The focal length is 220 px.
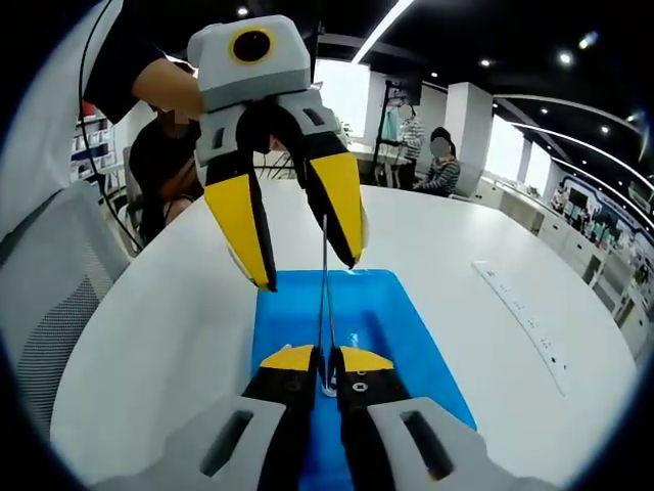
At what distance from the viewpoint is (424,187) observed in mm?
1826

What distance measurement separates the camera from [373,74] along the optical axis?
10.493ft

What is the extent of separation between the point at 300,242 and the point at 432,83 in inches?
199.59

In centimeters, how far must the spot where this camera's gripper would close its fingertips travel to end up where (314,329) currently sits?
6.8

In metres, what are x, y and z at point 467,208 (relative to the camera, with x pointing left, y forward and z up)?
(-0.520, 0.677, 0.156)

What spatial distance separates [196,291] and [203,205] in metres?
0.300

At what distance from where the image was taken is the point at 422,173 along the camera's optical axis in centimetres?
287.3

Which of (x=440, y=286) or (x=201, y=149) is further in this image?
(x=440, y=286)

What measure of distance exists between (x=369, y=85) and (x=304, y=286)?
4630mm

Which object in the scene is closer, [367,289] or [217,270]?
[367,289]

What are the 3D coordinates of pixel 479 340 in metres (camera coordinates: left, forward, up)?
(-0.172, 0.185, -0.103)

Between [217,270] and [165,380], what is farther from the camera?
[217,270]

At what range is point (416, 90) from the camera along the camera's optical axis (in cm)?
125.5

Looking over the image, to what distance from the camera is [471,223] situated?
52.7cm

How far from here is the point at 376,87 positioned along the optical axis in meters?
3.347

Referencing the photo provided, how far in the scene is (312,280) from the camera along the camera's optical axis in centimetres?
18.5

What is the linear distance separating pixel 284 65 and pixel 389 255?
28.8 cm

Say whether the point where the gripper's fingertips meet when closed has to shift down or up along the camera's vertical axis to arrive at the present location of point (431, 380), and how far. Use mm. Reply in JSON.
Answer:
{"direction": "down", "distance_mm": 27}

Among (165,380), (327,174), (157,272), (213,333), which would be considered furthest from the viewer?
(157,272)

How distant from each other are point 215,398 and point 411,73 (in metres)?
2.039

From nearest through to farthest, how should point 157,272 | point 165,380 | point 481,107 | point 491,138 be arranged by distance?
point 165,380 → point 157,272 → point 481,107 → point 491,138

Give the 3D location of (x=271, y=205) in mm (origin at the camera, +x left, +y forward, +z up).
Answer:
(125, 455, 98)

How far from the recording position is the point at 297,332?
0.186 m

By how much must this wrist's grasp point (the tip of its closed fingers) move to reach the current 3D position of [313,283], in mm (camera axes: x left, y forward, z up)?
(17, 61, 32)

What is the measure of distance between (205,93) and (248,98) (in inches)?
1.21

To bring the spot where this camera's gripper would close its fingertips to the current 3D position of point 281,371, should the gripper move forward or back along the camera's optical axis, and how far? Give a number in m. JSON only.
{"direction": "back", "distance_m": 0.050}

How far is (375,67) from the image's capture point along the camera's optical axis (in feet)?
10.134
